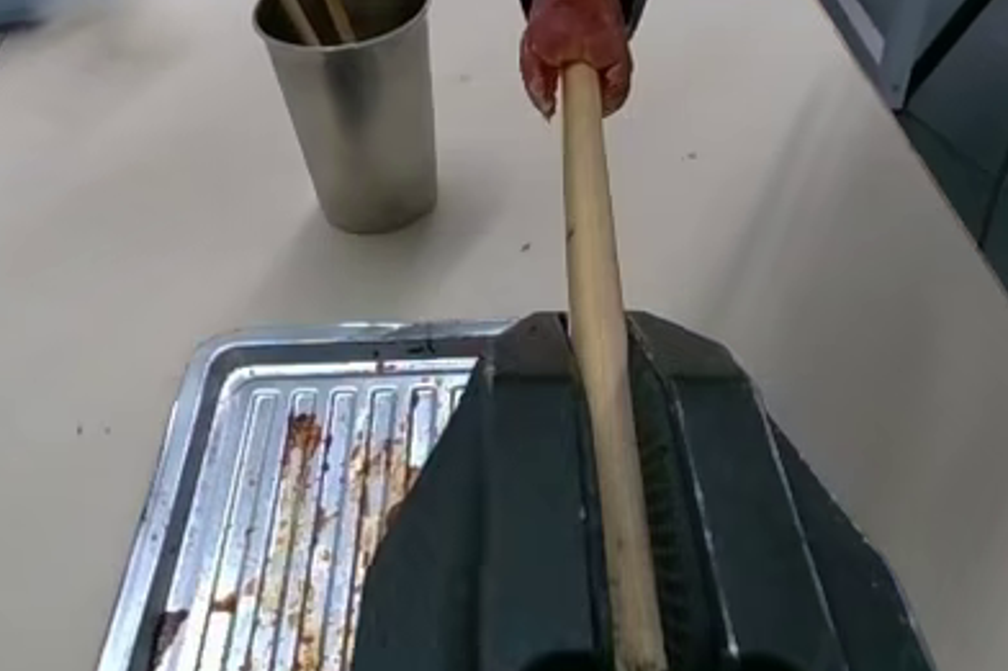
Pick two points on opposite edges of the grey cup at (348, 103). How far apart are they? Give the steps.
Actual size: about 5.1 cm
Opposite edges: (293, 124), (431, 73)
Size in pixels = sqrt((431 - 293)^2 + (124 - 73)^2) = 147 px
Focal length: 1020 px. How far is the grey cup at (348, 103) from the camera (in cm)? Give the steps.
Depth = focal length * actual size / size in pixels = 1020 * 5.1 / 147 = 35.4 cm
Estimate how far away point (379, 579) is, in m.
0.064
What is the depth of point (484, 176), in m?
0.408
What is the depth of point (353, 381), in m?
0.319
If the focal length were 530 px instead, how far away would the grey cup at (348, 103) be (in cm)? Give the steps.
Depth = focal length * actual size / size in pixels = 530 * 5.1 / 147 = 18.4 cm
